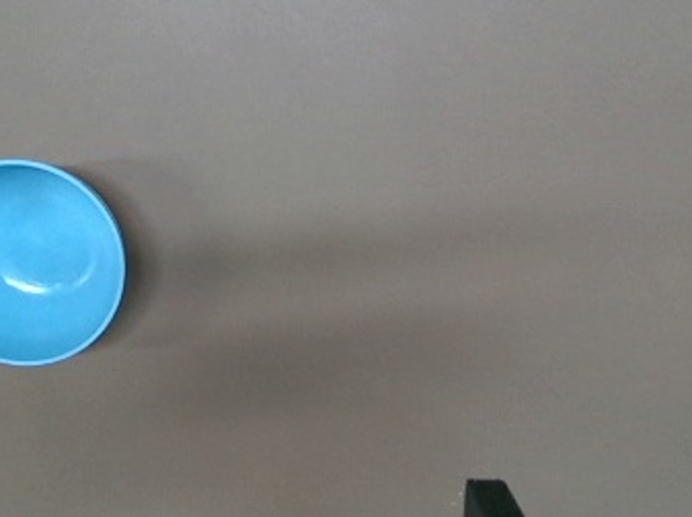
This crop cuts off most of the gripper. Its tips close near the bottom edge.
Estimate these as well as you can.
The lateral offset of the blue bowl @ (19, 257) from the gripper fingertips is 0.172 m to the left.
The forward distance from the fingertips along the gripper's pointing direction to the blue bowl @ (19, 257) is 0.382 m.
